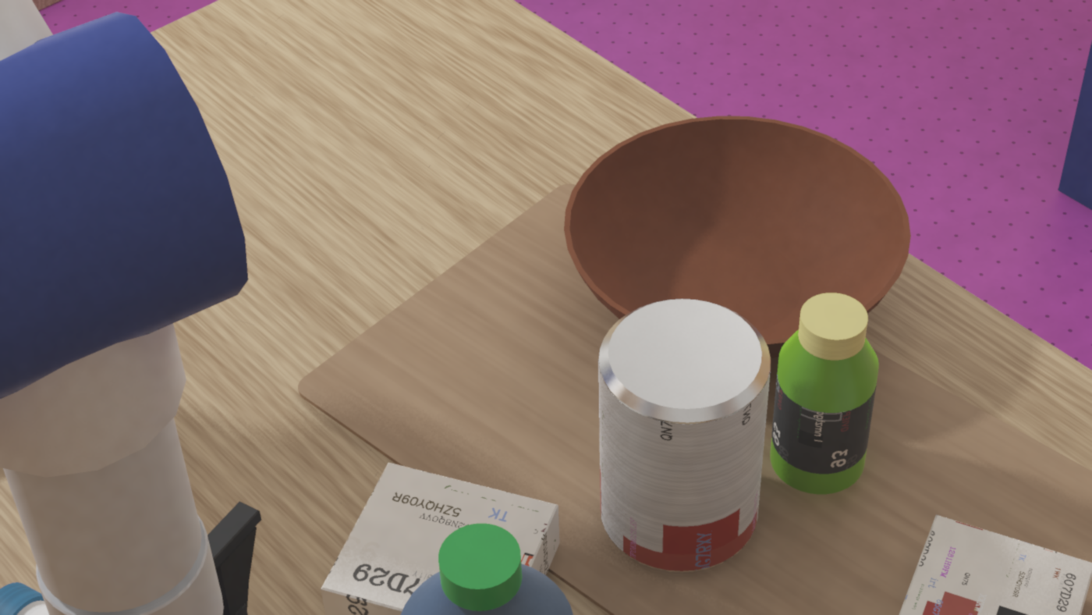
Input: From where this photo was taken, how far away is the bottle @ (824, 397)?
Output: 80.4 cm
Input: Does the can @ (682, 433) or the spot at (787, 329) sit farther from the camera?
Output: the spot at (787, 329)
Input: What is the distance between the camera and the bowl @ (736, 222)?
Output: 98.4 cm
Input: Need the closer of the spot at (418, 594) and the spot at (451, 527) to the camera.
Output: the spot at (418, 594)
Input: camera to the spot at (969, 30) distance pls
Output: 269.7 cm
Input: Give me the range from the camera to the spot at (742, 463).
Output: 77.7 cm
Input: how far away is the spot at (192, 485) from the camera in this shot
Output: 87.0 cm
